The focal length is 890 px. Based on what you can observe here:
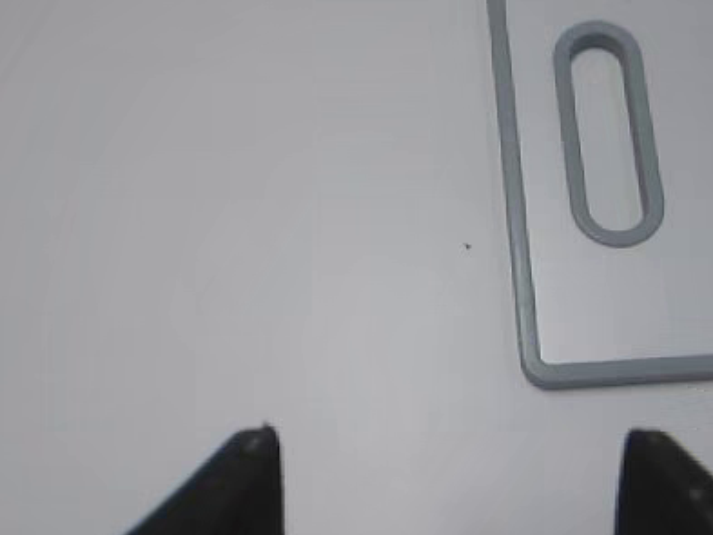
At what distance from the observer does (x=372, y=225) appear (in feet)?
1.30

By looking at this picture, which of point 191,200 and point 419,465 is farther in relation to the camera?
point 191,200

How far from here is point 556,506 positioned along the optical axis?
1.129 feet

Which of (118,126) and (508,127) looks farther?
(118,126)

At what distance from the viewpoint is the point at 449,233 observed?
1.279 feet

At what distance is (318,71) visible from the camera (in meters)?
0.43

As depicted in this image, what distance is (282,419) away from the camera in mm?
375

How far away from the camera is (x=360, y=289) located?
15.28 inches

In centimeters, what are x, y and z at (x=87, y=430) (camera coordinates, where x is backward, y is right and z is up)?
(-38.6, -11.2, -6.8)

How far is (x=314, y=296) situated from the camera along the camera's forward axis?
1.280 ft

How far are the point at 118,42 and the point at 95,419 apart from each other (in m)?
0.19

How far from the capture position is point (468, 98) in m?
0.41

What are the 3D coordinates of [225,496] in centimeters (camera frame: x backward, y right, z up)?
(-9.8, -1.4, -2.5)

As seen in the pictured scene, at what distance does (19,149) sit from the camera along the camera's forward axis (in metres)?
0.44

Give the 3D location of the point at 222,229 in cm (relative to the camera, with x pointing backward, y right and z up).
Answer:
(-40.8, -6.0, 1.7)

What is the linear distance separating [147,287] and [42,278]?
4.9 centimetres

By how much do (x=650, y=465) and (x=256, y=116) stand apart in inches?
13.61

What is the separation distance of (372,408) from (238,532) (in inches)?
10.76

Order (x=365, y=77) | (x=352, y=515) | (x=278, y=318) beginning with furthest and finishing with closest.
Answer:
(x=365, y=77) → (x=278, y=318) → (x=352, y=515)

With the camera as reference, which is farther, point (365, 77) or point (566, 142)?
point (365, 77)

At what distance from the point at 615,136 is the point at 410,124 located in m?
0.09

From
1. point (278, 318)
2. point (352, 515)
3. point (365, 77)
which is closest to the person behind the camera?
point (352, 515)

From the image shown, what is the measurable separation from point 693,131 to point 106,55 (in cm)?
28.2
